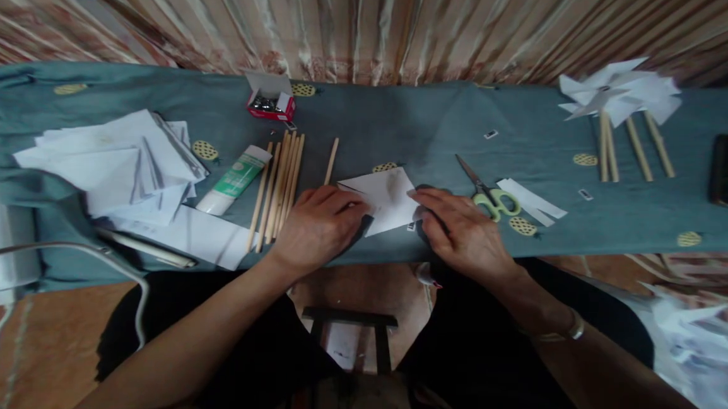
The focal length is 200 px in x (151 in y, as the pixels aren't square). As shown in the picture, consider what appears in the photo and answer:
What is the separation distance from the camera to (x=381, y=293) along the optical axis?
667 mm

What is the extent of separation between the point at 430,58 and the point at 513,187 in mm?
518

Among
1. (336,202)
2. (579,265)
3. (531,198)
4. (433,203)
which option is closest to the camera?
(336,202)

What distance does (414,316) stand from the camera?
2.230 feet

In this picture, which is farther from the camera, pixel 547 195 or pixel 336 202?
pixel 547 195

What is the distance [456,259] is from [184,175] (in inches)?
13.13

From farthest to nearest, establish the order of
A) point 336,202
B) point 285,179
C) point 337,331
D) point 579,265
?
point 579,265
point 337,331
point 285,179
point 336,202

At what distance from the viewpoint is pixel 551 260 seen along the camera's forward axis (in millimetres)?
836

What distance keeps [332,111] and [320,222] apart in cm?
22.6

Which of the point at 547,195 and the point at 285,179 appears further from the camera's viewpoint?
the point at 547,195

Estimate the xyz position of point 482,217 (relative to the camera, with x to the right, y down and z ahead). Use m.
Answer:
(0.123, 0.017, 0.222)

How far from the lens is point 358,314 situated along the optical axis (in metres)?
0.66

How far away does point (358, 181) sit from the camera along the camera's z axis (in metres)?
0.27

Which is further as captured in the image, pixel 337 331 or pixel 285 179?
pixel 337 331

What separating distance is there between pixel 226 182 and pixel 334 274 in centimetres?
56.0

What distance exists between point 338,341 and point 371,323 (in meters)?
0.12

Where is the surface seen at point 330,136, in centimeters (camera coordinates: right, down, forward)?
(-4.7, -12.6, 27.7)

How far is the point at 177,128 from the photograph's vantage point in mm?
249

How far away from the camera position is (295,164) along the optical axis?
0.26m

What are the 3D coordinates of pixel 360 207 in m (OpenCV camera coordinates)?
(-0.004, 0.005, 0.222)

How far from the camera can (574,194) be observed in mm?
322

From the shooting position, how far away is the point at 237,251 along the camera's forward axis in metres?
0.23

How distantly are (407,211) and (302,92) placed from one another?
0.893 feet
